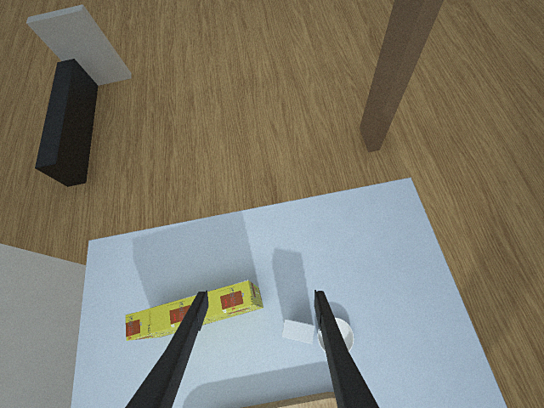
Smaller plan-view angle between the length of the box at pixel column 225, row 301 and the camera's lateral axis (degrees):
15
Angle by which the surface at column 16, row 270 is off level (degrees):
90
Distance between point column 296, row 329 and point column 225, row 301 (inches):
4
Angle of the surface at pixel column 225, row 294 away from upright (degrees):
90
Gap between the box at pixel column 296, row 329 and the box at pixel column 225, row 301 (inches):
2
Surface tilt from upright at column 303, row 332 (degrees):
90
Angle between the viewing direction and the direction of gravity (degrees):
24
